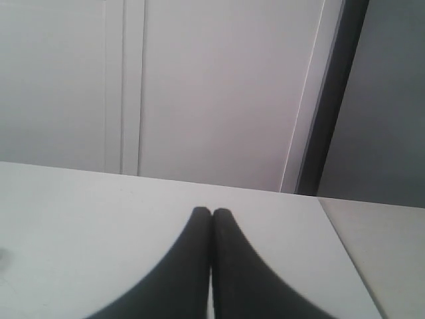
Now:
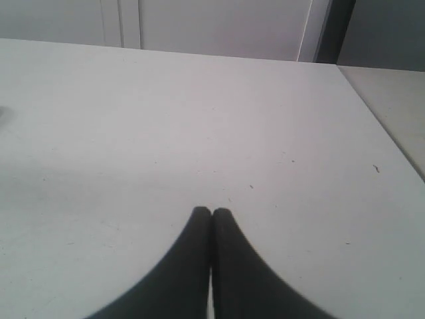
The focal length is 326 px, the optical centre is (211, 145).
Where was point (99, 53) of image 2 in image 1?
[98, 181]
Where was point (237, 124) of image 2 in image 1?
hidden
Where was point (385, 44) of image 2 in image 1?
[363, 165]
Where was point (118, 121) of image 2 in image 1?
[109, 267]
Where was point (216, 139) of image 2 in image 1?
hidden
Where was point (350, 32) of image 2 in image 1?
[330, 152]
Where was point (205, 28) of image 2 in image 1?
[199, 142]
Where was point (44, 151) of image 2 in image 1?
[36, 306]
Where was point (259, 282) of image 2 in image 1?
on the gripper
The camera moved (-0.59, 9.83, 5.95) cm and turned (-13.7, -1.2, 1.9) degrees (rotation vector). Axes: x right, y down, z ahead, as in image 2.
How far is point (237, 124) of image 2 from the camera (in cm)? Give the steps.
Match in image 1: hidden, so can't triangulate
Depth ≈ 48.3 cm
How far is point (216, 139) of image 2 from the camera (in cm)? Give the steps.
Match in image 1: hidden, so can't triangulate
Depth ≈ 44.7 cm
